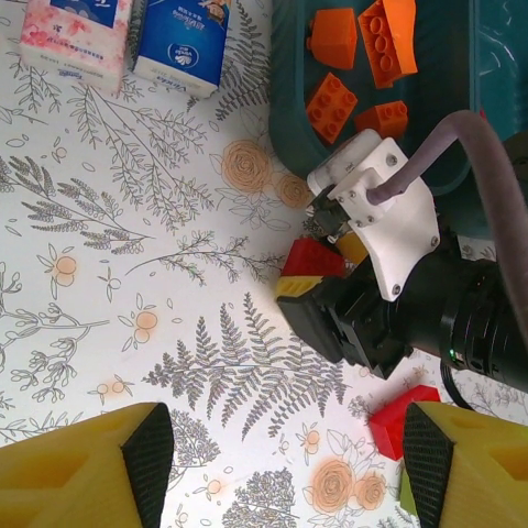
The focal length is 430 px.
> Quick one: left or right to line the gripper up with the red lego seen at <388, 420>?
right
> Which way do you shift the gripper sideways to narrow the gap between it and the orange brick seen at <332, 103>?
right
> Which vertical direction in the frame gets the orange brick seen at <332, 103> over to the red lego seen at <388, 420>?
down
